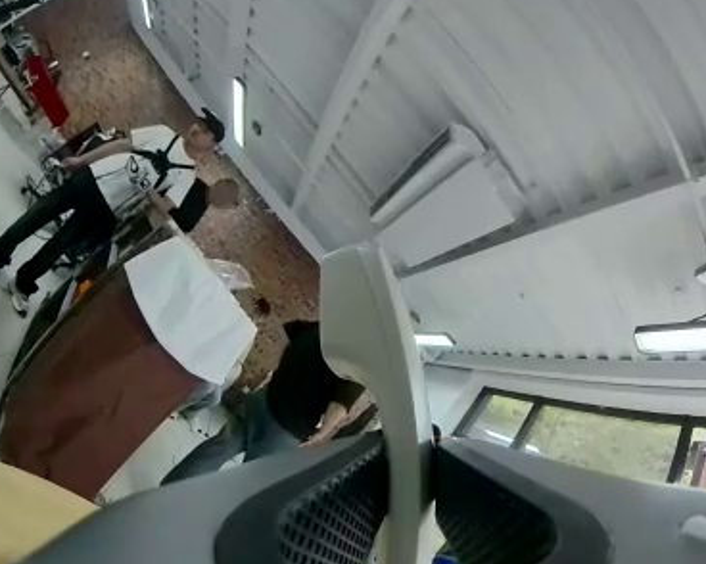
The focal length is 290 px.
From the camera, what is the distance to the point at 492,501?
62mm

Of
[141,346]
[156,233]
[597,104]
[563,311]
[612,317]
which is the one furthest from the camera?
[563,311]

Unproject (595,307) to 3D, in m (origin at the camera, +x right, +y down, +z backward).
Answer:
(1.997, 0.195, -1.887)

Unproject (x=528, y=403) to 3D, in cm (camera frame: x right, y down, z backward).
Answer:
(207.3, 147.1, -288.7)

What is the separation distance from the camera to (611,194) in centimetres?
131.9

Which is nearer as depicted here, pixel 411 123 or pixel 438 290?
pixel 411 123

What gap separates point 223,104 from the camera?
14.213 ft

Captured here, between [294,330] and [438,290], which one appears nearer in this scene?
[294,330]

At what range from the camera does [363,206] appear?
354.0 cm

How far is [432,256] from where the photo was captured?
2566mm

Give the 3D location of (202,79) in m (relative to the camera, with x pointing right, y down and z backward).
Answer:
(-2.677, -3.449, -4.314)

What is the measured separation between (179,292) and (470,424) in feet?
12.421

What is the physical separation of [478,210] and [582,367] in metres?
1.969

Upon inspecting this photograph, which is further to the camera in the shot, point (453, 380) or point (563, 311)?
point (453, 380)

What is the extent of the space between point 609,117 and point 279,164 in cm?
421.0

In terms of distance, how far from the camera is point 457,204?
6.456 ft

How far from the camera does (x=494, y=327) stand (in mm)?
3137

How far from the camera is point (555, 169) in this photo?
1.548 m

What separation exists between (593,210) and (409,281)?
2385mm

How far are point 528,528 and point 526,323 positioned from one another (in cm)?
318.0

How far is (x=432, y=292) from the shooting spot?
11.821ft

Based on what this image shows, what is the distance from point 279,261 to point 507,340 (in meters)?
3.424

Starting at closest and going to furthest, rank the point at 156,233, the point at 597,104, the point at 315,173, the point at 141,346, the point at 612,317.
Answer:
the point at 141,346, the point at 156,233, the point at 597,104, the point at 612,317, the point at 315,173
